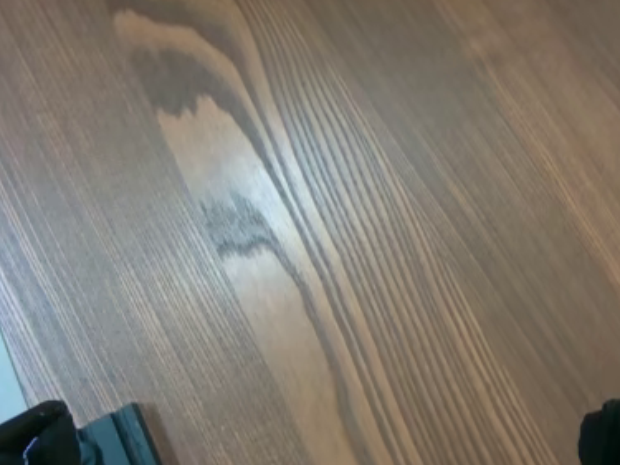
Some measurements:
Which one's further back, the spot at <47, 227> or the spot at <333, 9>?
spot at <333, 9>
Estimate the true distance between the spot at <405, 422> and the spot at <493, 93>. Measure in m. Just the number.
0.288
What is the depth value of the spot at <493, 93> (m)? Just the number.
0.464
